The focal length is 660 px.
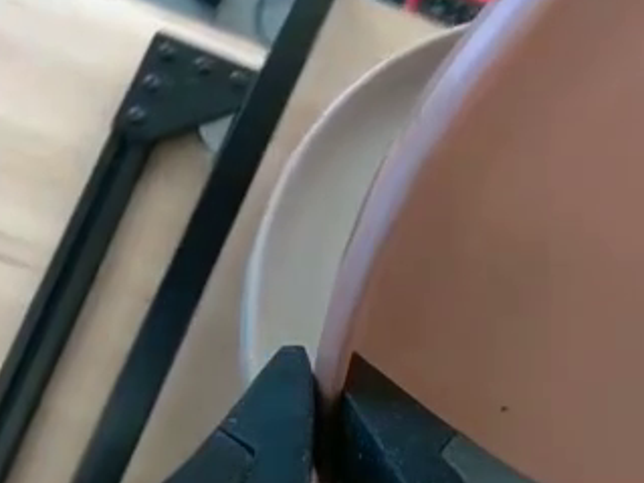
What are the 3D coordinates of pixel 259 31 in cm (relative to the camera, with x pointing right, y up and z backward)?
(-13.2, 43.2, -135.8)

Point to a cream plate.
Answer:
[311,201]

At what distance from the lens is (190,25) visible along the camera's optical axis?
1.206ft

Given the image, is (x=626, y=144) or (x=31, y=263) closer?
(x=626, y=144)

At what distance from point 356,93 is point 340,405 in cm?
11.8

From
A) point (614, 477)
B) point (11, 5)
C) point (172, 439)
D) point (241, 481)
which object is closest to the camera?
point (241, 481)

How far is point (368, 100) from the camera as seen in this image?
192 millimetres

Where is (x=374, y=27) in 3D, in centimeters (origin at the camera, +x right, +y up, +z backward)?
(1.8, 7.4, -23.3)

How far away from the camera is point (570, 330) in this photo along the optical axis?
12.5cm

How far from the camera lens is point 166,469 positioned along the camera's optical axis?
0.183 meters

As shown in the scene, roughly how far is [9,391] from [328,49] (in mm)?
220

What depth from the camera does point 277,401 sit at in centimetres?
8.2

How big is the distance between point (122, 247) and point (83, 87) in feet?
0.313

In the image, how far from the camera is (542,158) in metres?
0.108

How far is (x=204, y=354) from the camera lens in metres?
0.193

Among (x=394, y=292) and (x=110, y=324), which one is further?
(x=110, y=324)

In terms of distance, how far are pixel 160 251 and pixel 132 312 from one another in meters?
0.035

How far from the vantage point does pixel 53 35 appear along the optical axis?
0.362 meters
